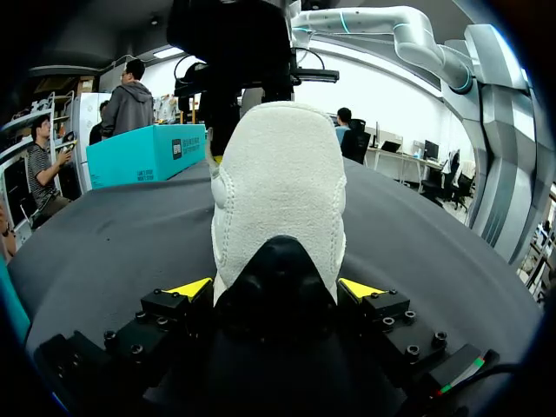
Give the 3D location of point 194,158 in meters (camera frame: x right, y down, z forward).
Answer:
(-0.281, -0.185, 0.561)

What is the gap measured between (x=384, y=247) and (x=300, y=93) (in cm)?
321.5

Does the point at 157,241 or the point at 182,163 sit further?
the point at 182,163

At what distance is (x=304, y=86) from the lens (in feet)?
8.434

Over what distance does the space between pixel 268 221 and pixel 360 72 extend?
386.1 centimetres

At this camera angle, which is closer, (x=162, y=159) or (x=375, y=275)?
(x=375, y=275)

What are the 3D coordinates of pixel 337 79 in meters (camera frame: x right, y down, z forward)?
(0.046, -0.101, 0.107)

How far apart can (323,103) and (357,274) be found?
331.7cm

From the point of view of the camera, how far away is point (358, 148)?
6.830 ft

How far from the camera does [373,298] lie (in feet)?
0.227

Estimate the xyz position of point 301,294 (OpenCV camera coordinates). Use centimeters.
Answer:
(1.0, 3.5, 7.3)

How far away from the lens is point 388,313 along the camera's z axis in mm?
59

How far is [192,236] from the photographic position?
0.613 ft

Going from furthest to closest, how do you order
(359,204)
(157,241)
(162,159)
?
(162,159) > (359,204) > (157,241)

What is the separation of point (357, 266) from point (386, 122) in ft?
12.848

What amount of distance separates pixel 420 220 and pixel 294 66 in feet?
0.971

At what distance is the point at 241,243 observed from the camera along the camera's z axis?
0.270 feet

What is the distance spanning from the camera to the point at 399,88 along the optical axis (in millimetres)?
2518

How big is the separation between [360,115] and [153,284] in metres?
3.688

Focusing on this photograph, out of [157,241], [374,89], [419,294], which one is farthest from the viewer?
[374,89]

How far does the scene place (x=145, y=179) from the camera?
1.152 ft

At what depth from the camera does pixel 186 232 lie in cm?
19.4

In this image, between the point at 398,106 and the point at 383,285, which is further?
the point at 398,106
